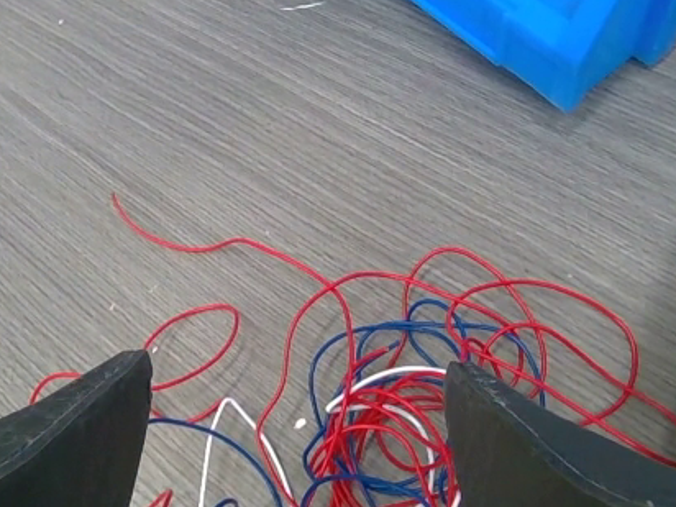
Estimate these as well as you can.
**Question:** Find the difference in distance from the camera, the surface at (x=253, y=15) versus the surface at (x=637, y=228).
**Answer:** 0.095 m

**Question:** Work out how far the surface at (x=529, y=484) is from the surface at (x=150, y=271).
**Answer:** 0.256 m

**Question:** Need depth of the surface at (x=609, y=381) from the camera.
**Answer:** 0.261 m

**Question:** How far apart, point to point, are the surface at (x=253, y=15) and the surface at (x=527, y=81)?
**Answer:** 0.170 m

